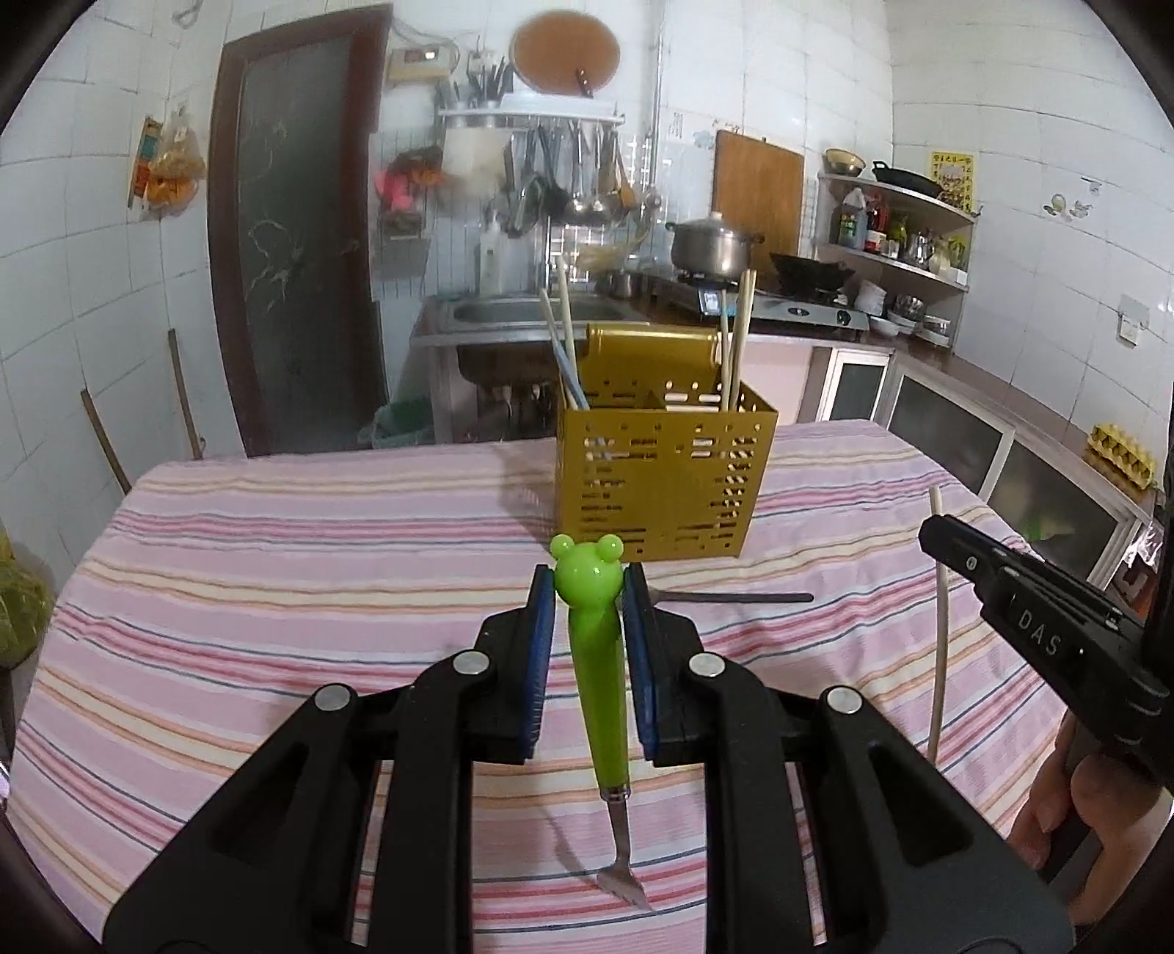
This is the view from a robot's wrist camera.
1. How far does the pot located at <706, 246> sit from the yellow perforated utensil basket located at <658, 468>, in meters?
around 1.110 meters
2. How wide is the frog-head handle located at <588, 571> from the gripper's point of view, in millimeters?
around 17 millimeters
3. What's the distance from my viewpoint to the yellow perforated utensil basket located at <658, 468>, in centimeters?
around 31.0 centimeters
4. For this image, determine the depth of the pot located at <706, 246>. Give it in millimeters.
around 1168 millimeters
